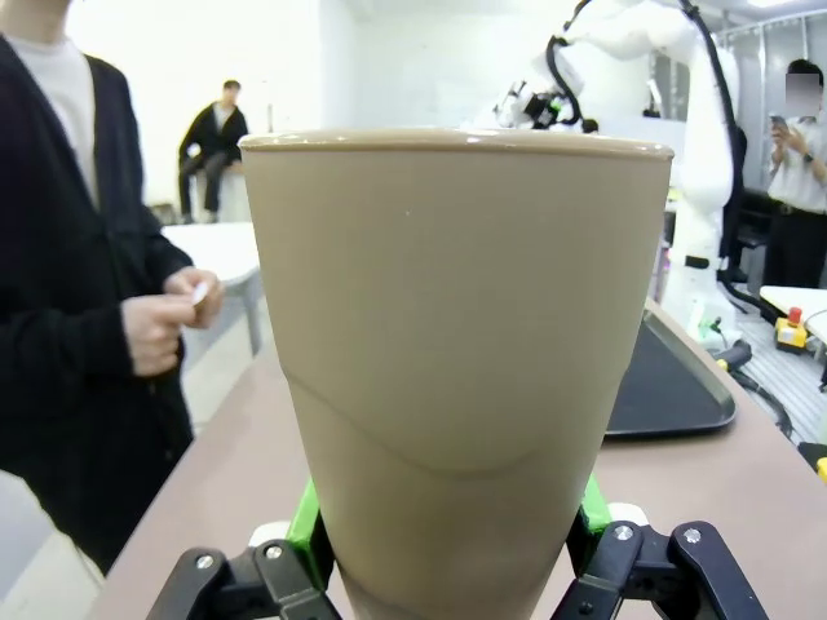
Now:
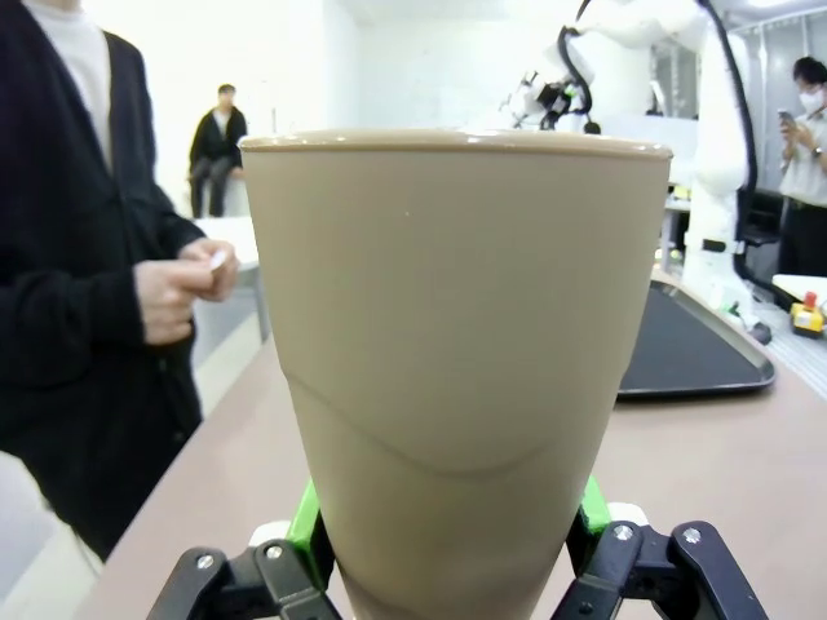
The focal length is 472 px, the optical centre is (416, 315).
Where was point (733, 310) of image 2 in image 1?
[714, 326]
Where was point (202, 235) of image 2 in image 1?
[188, 263]
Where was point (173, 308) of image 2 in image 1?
[159, 342]
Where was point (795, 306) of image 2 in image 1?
[780, 321]
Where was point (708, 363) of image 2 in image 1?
[671, 398]
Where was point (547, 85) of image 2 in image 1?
[534, 96]
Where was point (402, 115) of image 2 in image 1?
[399, 112]
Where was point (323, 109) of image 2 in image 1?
[319, 107]
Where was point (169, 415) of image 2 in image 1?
[160, 435]
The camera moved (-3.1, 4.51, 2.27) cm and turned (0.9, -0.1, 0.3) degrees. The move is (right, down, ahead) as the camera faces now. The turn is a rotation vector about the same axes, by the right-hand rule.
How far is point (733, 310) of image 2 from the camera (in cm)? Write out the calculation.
Same point in image 1: (714, 326)
Lens distortion: too large to triangulate
Depth: about 84.6 cm
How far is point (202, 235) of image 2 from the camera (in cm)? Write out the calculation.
Same point in image 1: (188, 263)
Lens distortion: too large to triangulate
Depth: about 57.7 cm
